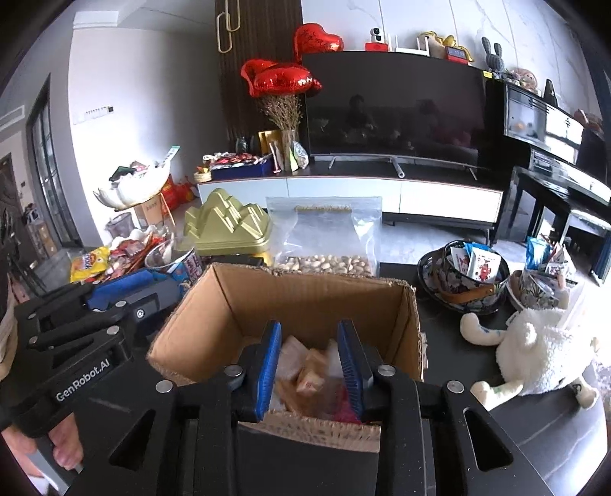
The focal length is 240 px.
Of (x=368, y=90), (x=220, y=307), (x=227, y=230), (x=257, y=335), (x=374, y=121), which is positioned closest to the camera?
(x=220, y=307)

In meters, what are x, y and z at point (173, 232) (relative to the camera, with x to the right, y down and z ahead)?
(-0.300, -0.067, 0.455)

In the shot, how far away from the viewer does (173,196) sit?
7.176 ft

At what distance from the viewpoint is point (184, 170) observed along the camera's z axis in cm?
250.1

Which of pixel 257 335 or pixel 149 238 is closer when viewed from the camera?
pixel 257 335

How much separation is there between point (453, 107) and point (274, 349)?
164.7 centimetres

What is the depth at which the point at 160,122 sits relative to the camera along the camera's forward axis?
6.229 ft

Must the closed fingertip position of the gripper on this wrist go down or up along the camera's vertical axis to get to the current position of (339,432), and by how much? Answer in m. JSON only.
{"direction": "down", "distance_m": 0.084}

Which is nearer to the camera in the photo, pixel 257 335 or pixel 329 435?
pixel 329 435

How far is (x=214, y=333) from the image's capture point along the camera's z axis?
0.283 metres

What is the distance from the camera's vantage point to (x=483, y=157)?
1.151 meters

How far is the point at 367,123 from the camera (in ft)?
4.105

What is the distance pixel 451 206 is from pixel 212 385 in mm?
1416

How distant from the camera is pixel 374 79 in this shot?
105.0 cm

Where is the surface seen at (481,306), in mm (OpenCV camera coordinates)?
(312, 80, 339)

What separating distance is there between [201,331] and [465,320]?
0.391m

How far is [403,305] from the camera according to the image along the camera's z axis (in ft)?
0.757

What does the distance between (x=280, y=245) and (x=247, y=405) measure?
38.2 cm

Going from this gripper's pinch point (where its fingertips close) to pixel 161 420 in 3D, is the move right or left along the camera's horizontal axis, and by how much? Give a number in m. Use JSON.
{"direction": "left", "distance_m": 0.046}

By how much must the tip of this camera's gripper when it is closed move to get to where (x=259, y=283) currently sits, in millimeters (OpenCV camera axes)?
(-60, -12, 146)

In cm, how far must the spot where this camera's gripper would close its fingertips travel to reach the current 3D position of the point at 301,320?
17.2

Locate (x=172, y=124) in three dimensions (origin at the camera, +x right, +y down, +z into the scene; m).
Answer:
(-1.628, -1.640, 2.086)

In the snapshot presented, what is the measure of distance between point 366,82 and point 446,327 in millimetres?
1403

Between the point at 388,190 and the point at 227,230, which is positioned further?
the point at 388,190

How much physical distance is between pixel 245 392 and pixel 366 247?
374mm

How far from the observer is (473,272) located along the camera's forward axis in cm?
34.0

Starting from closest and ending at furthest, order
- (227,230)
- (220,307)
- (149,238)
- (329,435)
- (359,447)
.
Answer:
(329,435) → (359,447) → (220,307) → (227,230) → (149,238)
